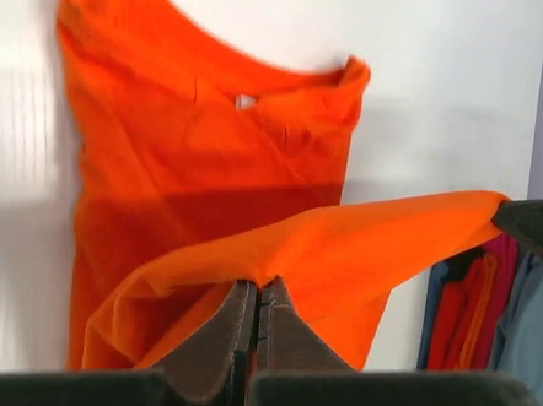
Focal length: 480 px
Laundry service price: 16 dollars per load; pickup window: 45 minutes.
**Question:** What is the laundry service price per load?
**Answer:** The laundry service costs 16 dollars per load.

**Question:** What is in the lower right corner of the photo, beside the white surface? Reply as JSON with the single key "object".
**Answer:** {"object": "pile of fabric or clothes in several colours"}

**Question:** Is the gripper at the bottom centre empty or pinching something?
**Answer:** Pinching some fabric

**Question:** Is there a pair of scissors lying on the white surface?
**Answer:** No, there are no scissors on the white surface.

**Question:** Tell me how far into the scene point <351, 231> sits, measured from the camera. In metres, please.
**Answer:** 0.195 m

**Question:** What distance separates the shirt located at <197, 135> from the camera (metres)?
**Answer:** 0.274 m

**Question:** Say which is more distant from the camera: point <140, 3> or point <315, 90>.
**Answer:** point <315, 90>

